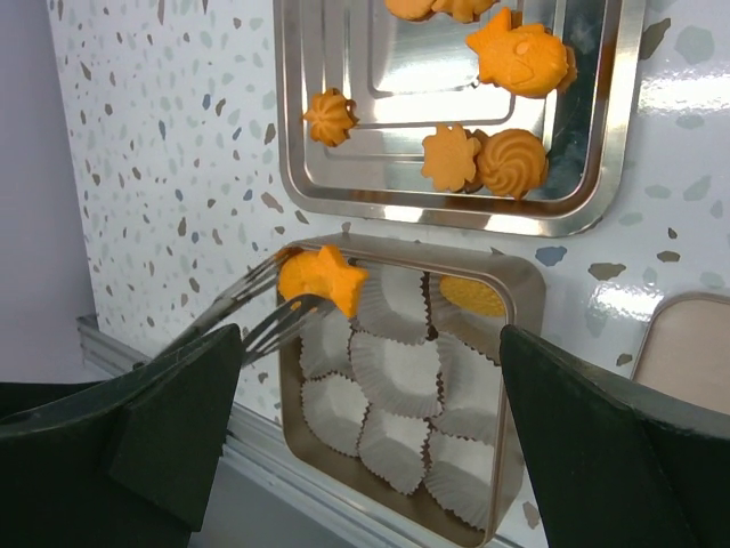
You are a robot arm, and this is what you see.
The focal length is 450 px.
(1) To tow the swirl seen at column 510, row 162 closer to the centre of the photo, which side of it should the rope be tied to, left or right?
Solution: left
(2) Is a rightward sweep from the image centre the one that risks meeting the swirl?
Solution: yes
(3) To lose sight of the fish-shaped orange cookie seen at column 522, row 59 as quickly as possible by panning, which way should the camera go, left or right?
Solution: left
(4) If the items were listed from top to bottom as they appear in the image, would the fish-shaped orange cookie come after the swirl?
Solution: no
